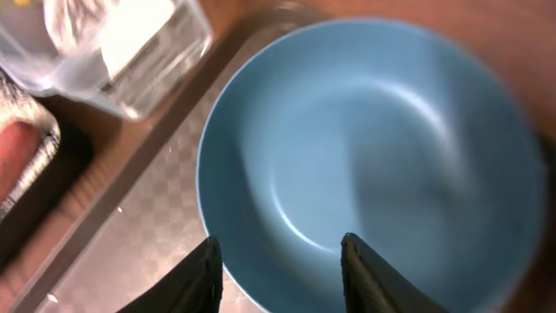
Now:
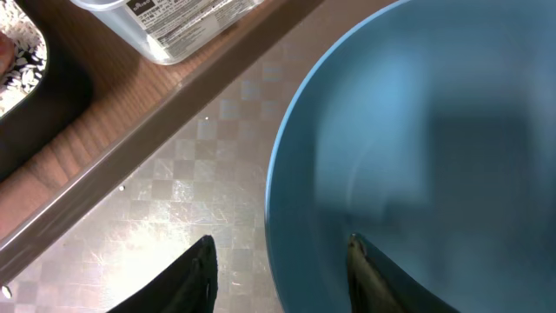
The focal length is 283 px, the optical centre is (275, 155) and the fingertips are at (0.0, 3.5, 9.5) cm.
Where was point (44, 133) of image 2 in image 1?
[64, 183]
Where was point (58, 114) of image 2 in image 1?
[71, 168]
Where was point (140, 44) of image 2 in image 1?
[117, 112]
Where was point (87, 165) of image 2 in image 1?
[95, 197]
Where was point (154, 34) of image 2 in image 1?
[123, 104]
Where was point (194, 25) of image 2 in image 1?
[148, 91]
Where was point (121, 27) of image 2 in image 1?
[102, 105]
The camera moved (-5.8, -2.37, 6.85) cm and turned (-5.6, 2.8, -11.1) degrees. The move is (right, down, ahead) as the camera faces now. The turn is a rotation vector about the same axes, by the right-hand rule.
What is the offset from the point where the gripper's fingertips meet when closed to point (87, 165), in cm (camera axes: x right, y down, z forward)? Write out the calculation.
In image 1: (95, 197)
Lens distortion: small
Without the rotation = (95, 197) rotated by (5.6, -2.8, 11.1) degrees = (74, 132)
Disparity in y = 132 - 165 = -33 px
Pixels from centre = 132 - 155 = -23 px
Depth = (focal length · move down - pixels from centre · move ahead) / disparity = (283 · (-2.37) - (-23) · 6.85) / (-33) = (-670.71 - (-157.55)) / (-33) = -513.16 / (-33) = 15.6 cm
Right of the camera = (x - centre x) · depth / focal length = (87 - 275) · 15.6 / 283 = -10.4 cm
Down from the camera = (y - centre y) · depth / focal length = (165 - 155) · 15.6 / 283 = 0.6 cm
Offset = (right, down, depth) - fingertips = (-10.4, 0.6, 15.6) - (0.0, 3.5, 9.5) = (-10.4, -2.9, 6.1) cm
Between the fingers? no
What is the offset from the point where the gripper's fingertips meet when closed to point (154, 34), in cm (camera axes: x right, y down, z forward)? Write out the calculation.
In image 1: (123, 104)
Lens distortion: small
Without the rotation = (123, 104) rotated by (5.6, -2.8, 11.1) degrees = (116, 41)
Disparity in x = 116 - 154 = -38 px
Pixels from centre = 116 - 275 = -159 px
Depth = (focal length · move right - pixels from centre · move ahead) / disparity = (283 · (-5.8) - (-159) · 6.85) / (-38) = (-1641.4 - (-1089.15)) / (-38) = -552.25 / (-38) = 14.5 cm
Right of the camera = (x - centre x) · depth / focal length = (154 - 275) · 14.5 / 283 = -6.2 cm
Down from the camera = (y - centre y) · depth / focal length = (34 - 155) · 14.5 / 283 = -6.2 cm
Offset = (right, down, depth) - fingertips = (-6.2, -6.2, 14.5) - (0.0, 3.5, 9.5) = (-6.2, -9.7, 5.0) cm
Between the fingers? no
